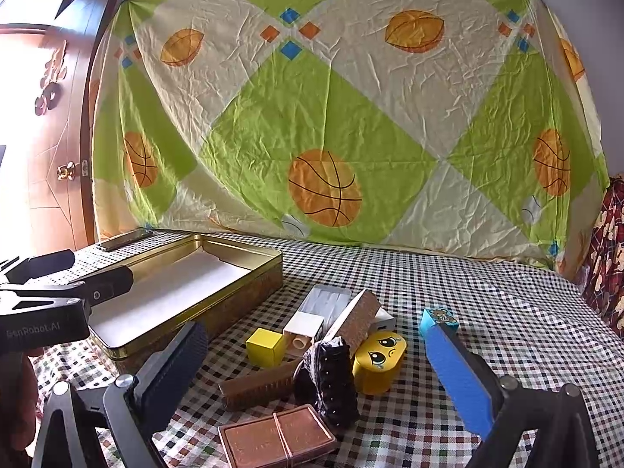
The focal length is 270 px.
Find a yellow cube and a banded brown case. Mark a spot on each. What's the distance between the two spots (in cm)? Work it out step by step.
Yellow cube: pixel (265, 346), depth ~ 22.6 cm
Banded brown case: pixel (276, 441), depth ~ 14.2 cm
Offset across the image ~ 4.5 cm
Depth offset = 22.6 - 14.2 = 8.4 cm
Distance = sqrt(offset across the image**2 + depth offset**2) = sqrt(4.5**2 + 8.4**2) = 9.5 cm
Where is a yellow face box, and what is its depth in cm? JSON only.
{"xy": [379, 360], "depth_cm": 20.8}
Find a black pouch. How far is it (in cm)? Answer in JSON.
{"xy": [332, 387], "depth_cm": 17.3}
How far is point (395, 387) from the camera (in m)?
0.21
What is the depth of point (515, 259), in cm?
49.3
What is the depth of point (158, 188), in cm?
61.0
